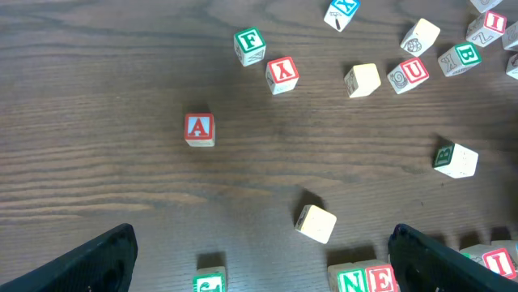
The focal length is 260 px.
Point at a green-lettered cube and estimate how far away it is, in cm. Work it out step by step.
Pixel: (456, 159)
Edge pixels: (450, 175), (462, 147)
Apparent span = sqrt((462 - 450)**2 + (175 - 147)**2) = 30 px
Actual span ~ 3.7 cm
Depth = focal length * actual span / apparent span = 260 * 3.7 / 30 = 32.1 cm
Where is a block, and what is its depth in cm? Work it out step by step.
Pixel: (422, 36)
Edge pixels: (409, 30), (431, 45)
Apparent span = sqrt((431 - 409)**2 + (45 - 30)**2) = 27 px
Actual span ~ 3.5 cm
Depth = focal length * actual span / apparent span = 260 * 3.5 / 27 = 33.7 cm
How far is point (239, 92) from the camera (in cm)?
33.3
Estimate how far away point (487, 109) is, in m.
0.358
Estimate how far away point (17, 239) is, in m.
0.272
